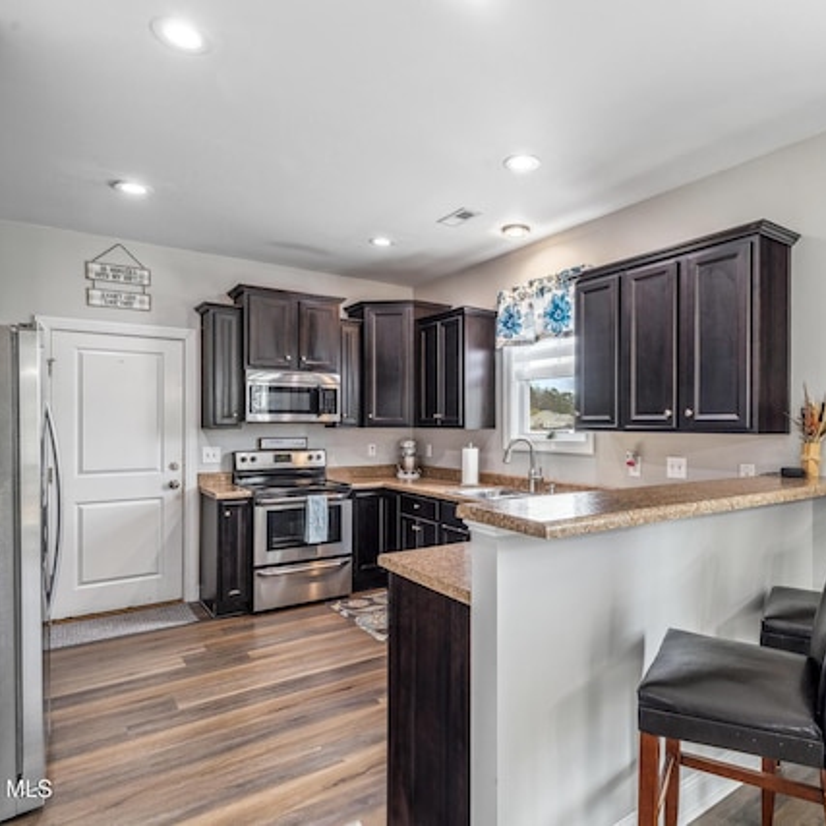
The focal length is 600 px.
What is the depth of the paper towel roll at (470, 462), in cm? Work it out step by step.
Endpoints: (470, 444), (469, 487)
Actual size ≈ 33.9 cm
Size in the image = √((470 - 469)² + (487 - 444)²) = 43 px
Distance = focal length · actual size / size in the image = 600 · 33.9 / 43 = 473.0 cm
